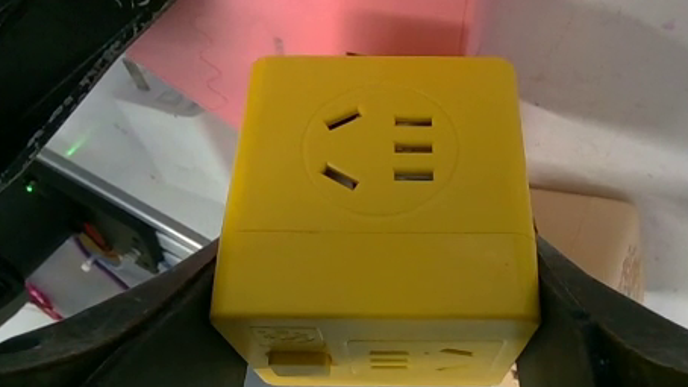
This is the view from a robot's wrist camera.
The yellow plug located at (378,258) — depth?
10.5 cm
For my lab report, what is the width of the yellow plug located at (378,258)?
5.6 cm
